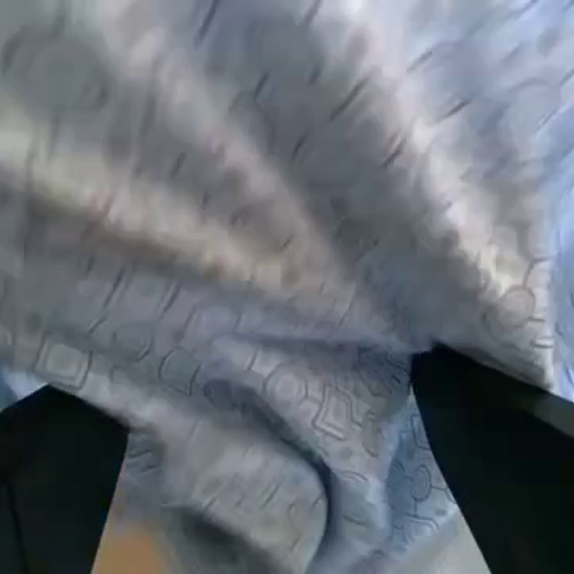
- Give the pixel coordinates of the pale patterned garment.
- (x=275, y=397)
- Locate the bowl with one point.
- can't see any bowl
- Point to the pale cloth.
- (x=244, y=239)
